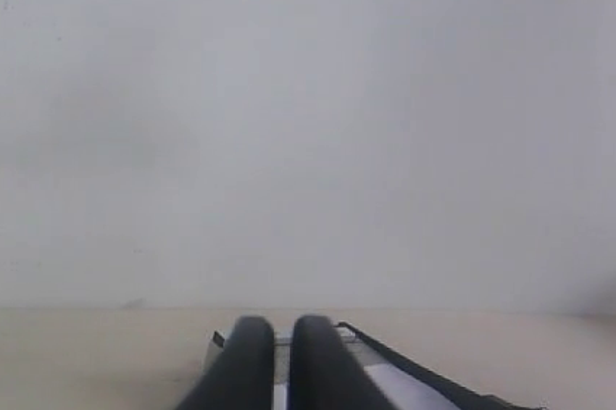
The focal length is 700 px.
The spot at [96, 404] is 0 cm above the table.
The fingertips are 26 cm off the table.
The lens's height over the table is 32 cm.
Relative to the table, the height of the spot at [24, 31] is 26 cm.
